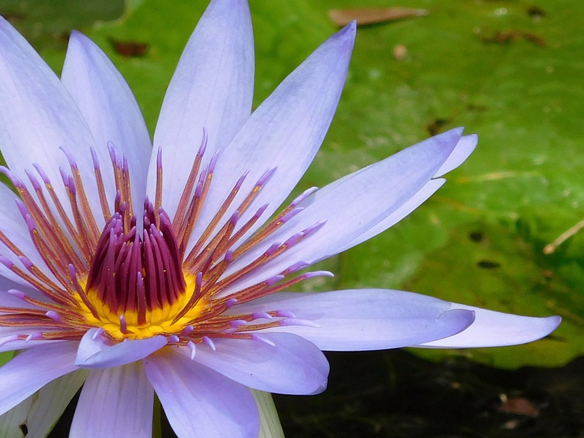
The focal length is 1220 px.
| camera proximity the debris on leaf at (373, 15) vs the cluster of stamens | cluster of stamens |
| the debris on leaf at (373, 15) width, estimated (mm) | 4 |
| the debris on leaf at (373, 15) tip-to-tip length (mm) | 26 |
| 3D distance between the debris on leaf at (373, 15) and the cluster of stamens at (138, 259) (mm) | 167 |
